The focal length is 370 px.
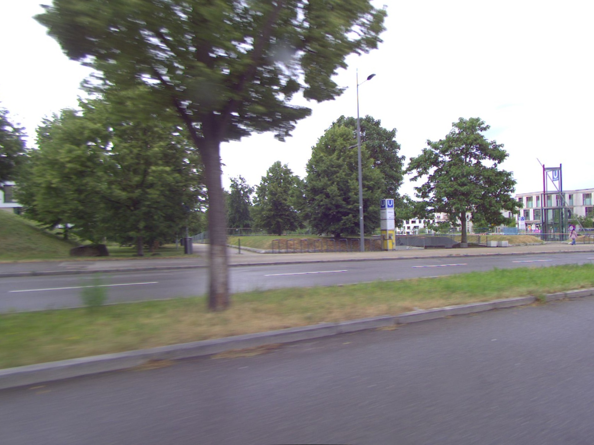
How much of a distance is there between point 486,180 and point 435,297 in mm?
27537

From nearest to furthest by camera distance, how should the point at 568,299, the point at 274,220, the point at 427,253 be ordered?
1. the point at 568,299
2. the point at 427,253
3. the point at 274,220

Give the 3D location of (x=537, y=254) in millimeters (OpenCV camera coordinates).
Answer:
(13143, 1692, 19376)

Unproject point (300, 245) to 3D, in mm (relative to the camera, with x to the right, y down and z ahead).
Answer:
(294, 1511, 25095)

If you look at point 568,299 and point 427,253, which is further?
point 427,253

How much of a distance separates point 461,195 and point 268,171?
23118mm

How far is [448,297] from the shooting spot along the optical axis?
6626 millimetres

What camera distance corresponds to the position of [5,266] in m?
11.8

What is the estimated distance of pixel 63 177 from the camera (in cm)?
1648

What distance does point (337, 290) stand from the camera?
729 cm

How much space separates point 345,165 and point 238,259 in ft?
51.5

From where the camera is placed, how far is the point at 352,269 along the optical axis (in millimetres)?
12317

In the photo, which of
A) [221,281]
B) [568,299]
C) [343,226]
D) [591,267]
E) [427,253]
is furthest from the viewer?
[343,226]

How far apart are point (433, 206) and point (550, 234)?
123 feet

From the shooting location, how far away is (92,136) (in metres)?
15.7

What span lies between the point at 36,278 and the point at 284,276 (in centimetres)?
658

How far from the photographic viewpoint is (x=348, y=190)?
2589cm

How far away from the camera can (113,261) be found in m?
13.6

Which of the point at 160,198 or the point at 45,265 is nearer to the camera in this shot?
the point at 45,265

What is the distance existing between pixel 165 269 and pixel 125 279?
8.45 ft

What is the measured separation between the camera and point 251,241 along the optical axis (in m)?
29.2

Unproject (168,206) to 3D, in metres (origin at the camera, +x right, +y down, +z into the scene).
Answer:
(-5.79, -0.70, 16.89)

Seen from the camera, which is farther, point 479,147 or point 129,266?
point 479,147
